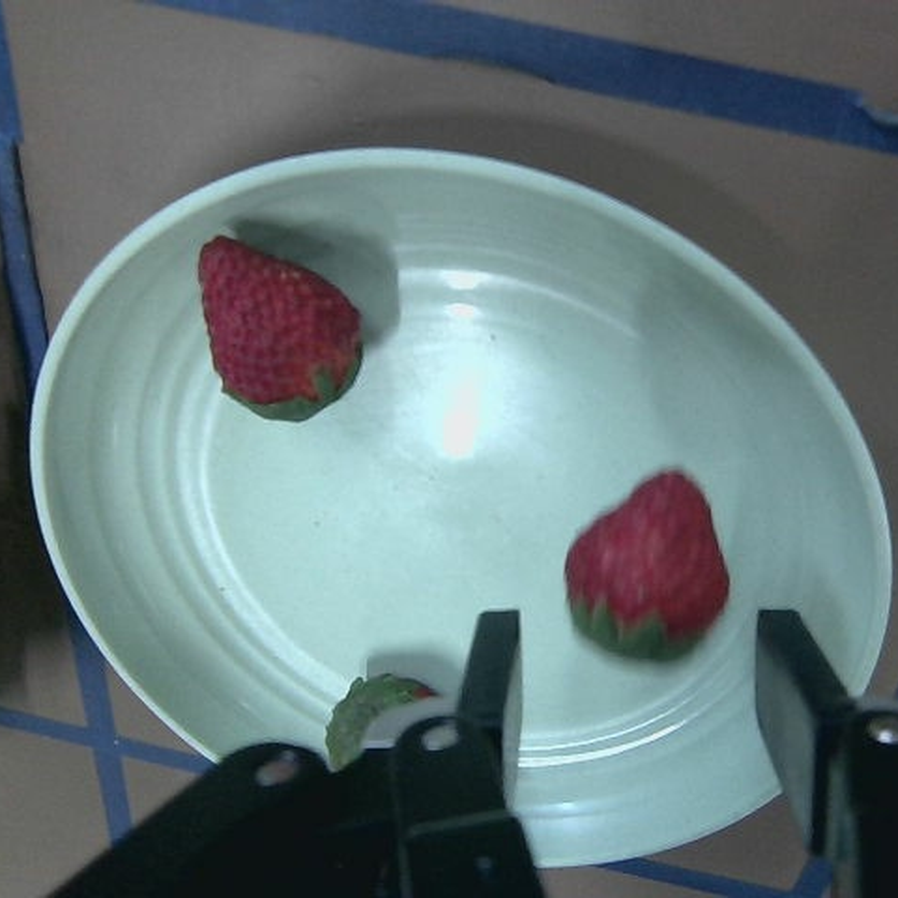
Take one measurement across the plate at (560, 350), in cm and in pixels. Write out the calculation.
Actual size ≈ 18.6 cm
Opposite edges: (47, 358), (884, 629)
Apparent size = √((884 − 47)² + (629 − 358)²) = 880 px
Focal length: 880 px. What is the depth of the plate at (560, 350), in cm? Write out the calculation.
Distance from the camera = focal length × actual size / apparent size = 880 × 18.6 / 880 = 18.6 cm
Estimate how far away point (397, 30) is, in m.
0.165
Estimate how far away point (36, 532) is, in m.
0.248
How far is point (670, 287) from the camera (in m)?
0.165
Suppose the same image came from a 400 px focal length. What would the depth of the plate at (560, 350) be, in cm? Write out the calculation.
Distance from the camera = focal length × actual size / apparent size = 400 × 18.6 / 880 = 8.5 cm
